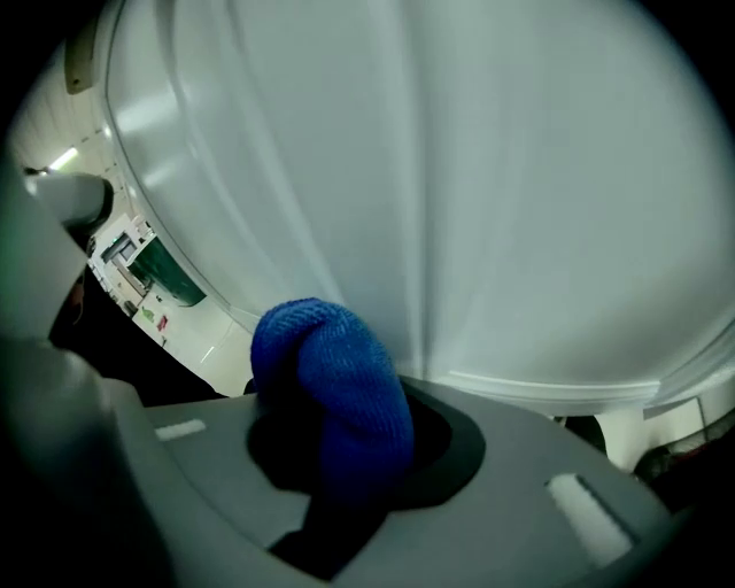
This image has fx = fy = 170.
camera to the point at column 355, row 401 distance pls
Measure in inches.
2.3
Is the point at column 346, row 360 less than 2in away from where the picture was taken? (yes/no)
No
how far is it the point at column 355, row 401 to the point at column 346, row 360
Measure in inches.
0.6
